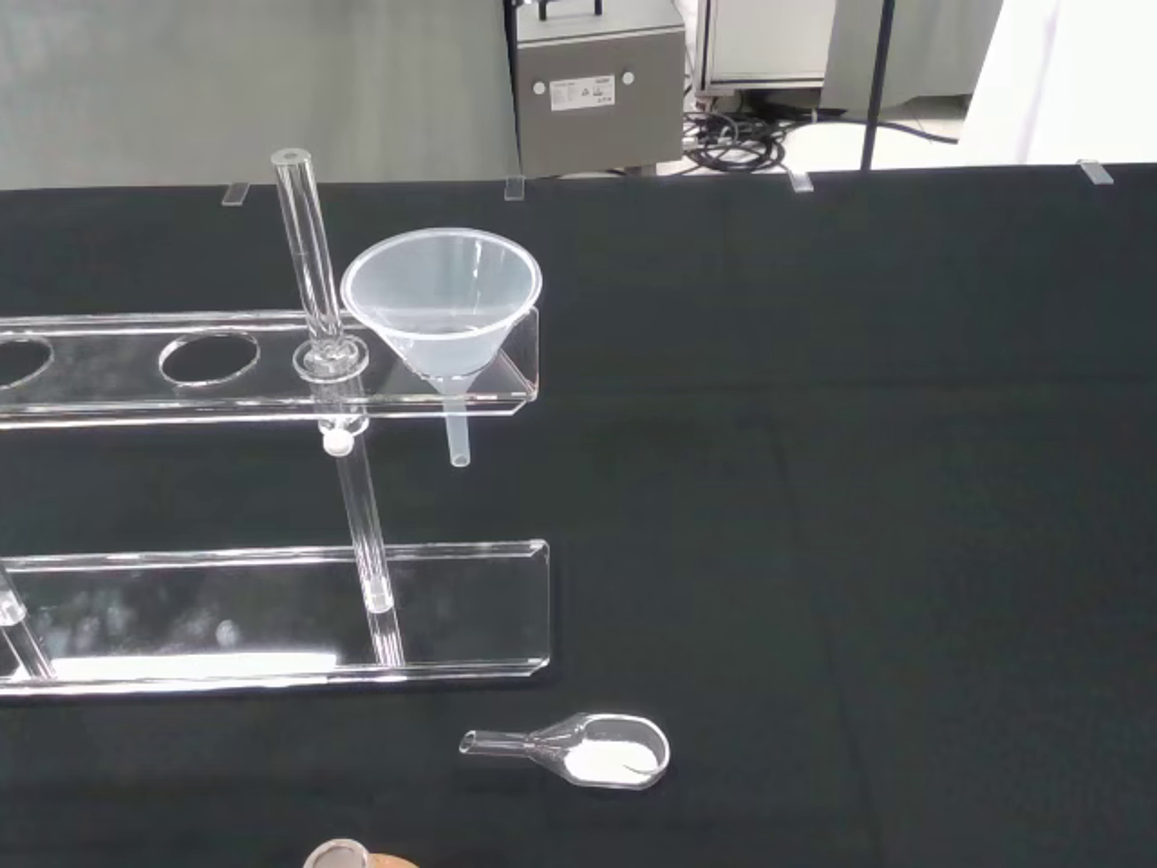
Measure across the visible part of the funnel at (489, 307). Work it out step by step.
True size ≈ 7.3 cm
Edge pixels: (406, 364), (541, 273)
Size in pixels = √((541 - 406)² + (364 - 273)²) = 163 px
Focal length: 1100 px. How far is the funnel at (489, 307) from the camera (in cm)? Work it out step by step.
Distance from the camera = focal length × true size / size in pixels = 1100 × 7.3 / 163 = 49.3 cm
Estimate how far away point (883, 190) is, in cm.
103.9
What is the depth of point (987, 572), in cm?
67.2
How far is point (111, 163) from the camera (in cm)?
163.8
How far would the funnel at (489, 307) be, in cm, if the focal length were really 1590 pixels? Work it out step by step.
Distance from the camera = focal length × true size / size in pixels = 1590 × 7.3 / 163 = 71.2 cm
